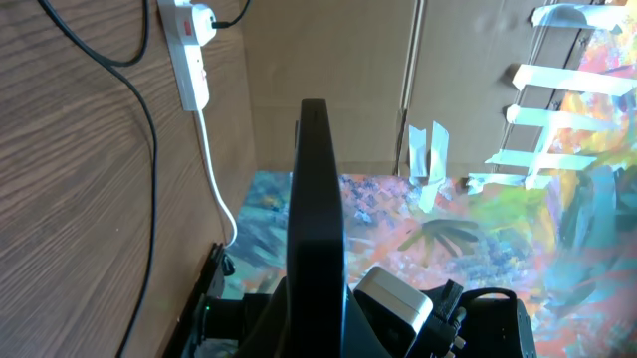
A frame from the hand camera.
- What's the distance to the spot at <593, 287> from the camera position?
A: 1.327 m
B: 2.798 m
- A
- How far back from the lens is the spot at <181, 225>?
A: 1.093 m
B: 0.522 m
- B
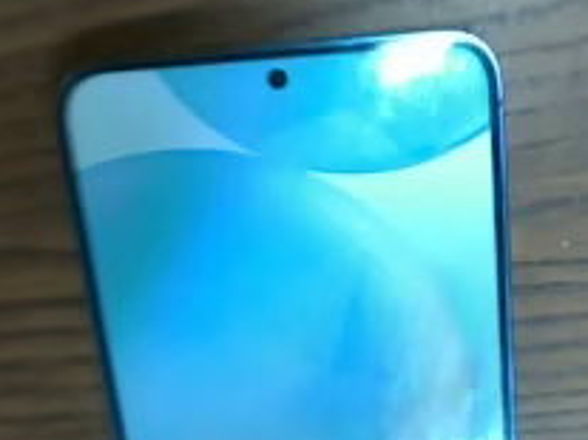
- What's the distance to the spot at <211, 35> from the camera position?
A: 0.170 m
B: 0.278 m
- A
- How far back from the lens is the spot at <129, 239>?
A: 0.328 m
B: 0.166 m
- B
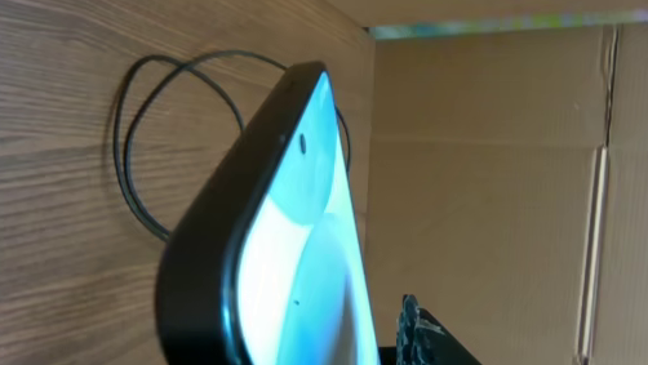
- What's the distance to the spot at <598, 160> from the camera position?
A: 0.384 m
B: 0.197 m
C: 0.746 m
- C
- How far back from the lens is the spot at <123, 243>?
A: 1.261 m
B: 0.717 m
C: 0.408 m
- C
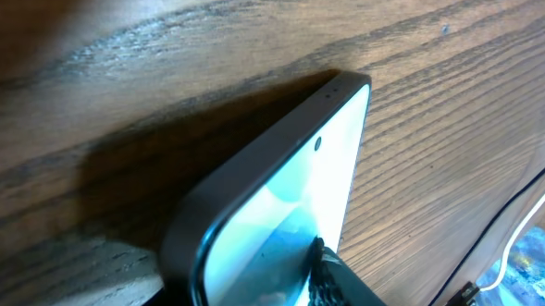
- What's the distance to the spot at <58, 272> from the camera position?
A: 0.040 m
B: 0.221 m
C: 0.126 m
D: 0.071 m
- D
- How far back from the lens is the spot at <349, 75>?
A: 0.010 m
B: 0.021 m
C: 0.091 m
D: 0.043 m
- C
